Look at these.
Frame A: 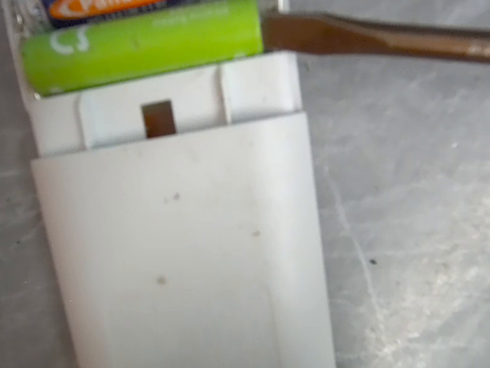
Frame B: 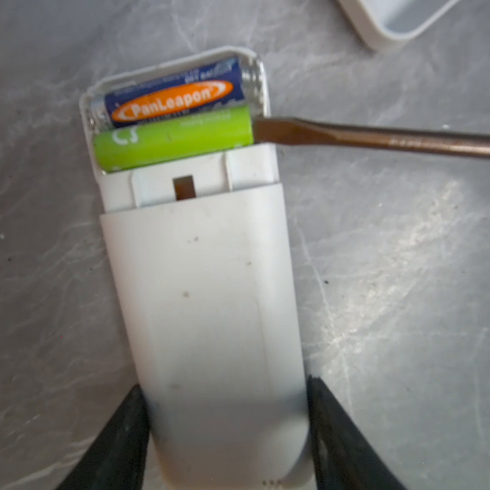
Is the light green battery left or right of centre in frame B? Left
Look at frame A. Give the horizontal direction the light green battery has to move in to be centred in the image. Right
